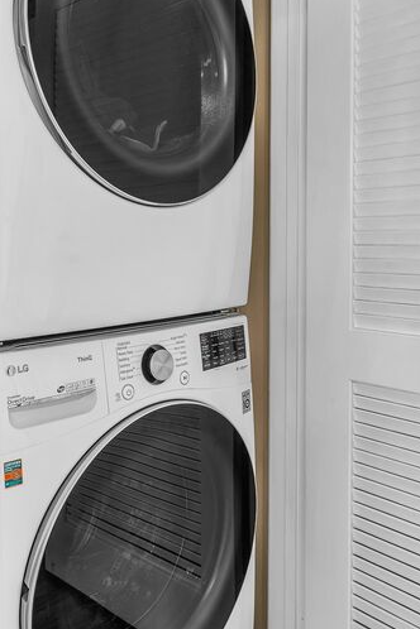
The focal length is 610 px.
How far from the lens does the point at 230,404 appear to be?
4.30ft

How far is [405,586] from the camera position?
1.27 meters

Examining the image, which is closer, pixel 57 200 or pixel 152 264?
pixel 57 200

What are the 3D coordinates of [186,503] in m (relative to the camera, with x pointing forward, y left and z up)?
(1.23, 0.05, -0.38)

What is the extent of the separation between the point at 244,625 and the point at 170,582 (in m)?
0.29

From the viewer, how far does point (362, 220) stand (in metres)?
1.29

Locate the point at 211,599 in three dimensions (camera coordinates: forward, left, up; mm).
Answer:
(1306, -4, -603)

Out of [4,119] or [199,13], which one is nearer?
[4,119]

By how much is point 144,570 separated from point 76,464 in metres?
0.31

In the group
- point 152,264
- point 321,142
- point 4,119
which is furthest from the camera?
point 321,142

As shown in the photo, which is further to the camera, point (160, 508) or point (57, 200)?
point (160, 508)

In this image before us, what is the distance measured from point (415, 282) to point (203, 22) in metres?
0.65

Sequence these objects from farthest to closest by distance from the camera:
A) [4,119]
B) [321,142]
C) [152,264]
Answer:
[321,142] > [152,264] > [4,119]

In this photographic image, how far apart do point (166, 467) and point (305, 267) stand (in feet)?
1.84

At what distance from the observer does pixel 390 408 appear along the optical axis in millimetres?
1270

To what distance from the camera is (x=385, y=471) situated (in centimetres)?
128

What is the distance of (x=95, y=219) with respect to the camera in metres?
0.99

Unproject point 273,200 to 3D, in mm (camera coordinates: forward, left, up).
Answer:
(1481, -154, 276)

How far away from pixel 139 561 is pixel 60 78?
2.82 feet

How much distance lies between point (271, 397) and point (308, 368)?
0.47ft

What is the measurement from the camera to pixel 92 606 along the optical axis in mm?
1070

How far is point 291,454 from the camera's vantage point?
1477 millimetres

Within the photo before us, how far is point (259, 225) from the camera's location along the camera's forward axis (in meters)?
1.54
